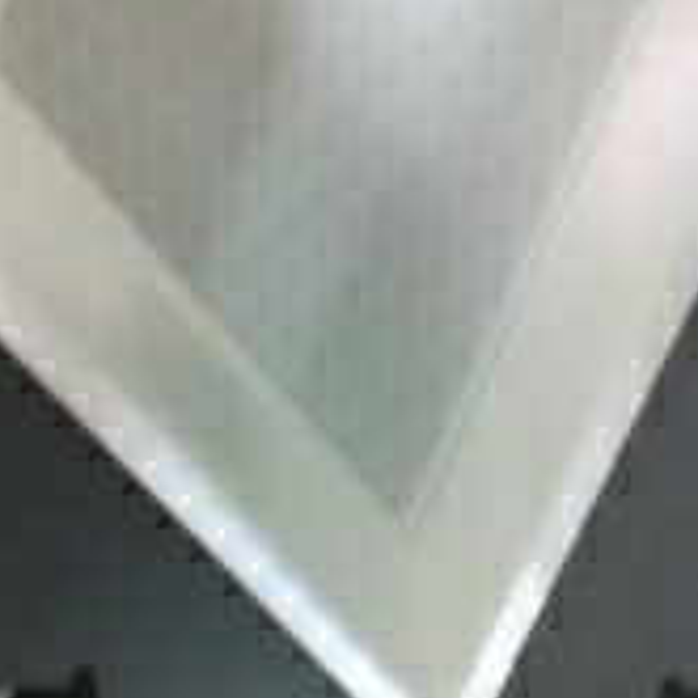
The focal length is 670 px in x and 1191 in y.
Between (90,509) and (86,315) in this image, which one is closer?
(86,315)

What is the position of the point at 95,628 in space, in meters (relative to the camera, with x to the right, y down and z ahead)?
(-0.055, 0.034, 0.142)

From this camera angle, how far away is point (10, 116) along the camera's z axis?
0.121m

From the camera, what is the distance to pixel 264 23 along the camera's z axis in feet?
0.405

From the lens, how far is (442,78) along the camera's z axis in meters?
0.128

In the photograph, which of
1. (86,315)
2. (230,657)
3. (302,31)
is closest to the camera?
(86,315)

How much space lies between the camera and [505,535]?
113 mm

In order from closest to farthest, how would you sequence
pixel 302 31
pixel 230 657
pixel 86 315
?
pixel 86 315 < pixel 302 31 < pixel 230 657

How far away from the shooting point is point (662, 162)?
11.3cm

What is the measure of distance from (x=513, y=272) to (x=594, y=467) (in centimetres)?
3.8

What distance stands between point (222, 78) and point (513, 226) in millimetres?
59

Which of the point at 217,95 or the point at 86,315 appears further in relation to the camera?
the point at 217,95

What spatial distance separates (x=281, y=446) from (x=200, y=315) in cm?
2.2

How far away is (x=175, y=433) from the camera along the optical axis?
102 mm

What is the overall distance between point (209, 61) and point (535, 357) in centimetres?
6.8

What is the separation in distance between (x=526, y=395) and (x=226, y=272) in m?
0.059

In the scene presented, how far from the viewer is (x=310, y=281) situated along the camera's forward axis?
13.2 cm

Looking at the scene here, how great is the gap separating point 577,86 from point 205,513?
0.273ft

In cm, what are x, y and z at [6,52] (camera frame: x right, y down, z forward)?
(-6.2, -3.0, 12.1)

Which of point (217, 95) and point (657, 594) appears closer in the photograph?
point (217, 95)

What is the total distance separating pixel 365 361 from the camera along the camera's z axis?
136mm

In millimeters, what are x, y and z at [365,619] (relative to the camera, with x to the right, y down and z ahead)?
(3, 25, 111)

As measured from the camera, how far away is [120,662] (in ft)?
0.472
